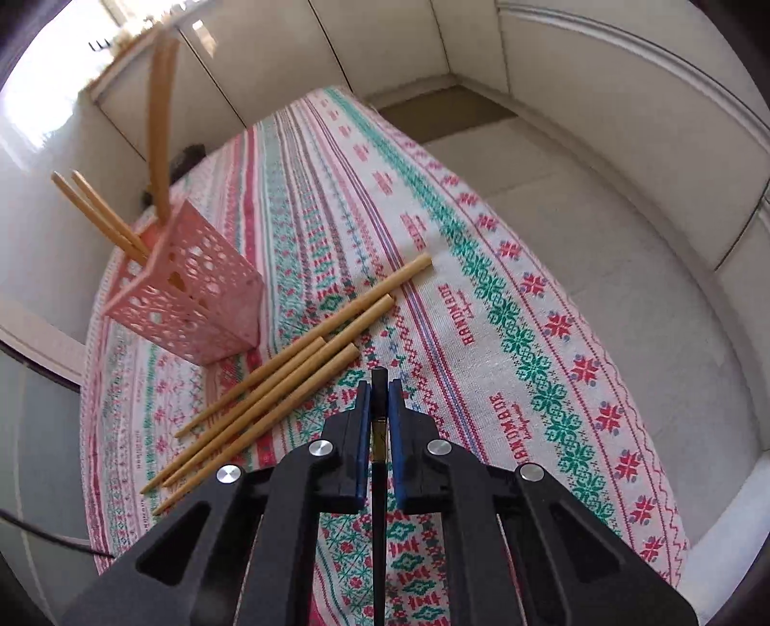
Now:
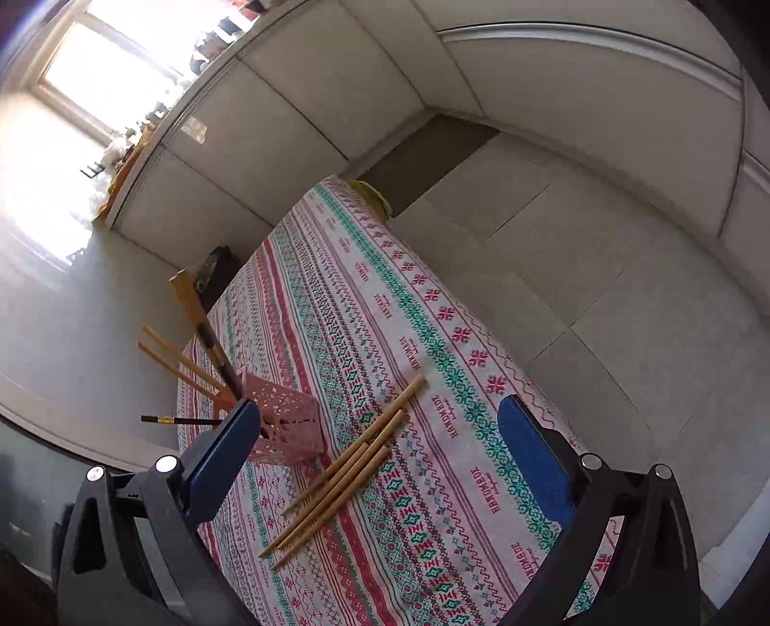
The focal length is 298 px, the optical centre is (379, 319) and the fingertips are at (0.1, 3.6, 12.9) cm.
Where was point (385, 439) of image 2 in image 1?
[355, 336]
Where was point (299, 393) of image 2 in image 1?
[241, 259]
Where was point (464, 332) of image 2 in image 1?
[490, 221]
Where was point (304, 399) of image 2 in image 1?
[248, 271]
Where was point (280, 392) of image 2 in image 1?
[222, 245]
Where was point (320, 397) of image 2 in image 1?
[267, 275]
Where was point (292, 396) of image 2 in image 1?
[231, 259]
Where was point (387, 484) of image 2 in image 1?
[346, 406]
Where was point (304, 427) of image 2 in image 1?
[236, 305]
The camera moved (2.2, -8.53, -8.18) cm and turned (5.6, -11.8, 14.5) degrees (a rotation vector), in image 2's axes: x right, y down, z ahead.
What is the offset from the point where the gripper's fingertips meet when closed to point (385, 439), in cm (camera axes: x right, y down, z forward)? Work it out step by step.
Match in image 1: (355, 336)
Lens distortion: too large to triangulate
Depth ~ 26.0 cm
Right of the camera ~ 0.6 cm
Down from the camera ~ 11.1 cm
Offset = (right, down, depth) - fingertips = (0.6, 11.1, 26.0) - (0.1, 3.6, 12.9) = (0.5, 7.5, 13.1) cm
Between the fingers? no
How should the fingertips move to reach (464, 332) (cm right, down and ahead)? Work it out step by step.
Match in image 1: (490, 221)
Lens distortion: too large to triangulate
Depth ~ 26.3 cm
Right of the camera ~ 7.7 cm
Down from the camera ~ 1.2 cm
Offset = (right, down, depth) - fingertips = (7.7, 1.2, 26.3) - (0.1, 3.6, 12.9) = (7.6, -2.4, 13.4) cm
Between the fingers? no
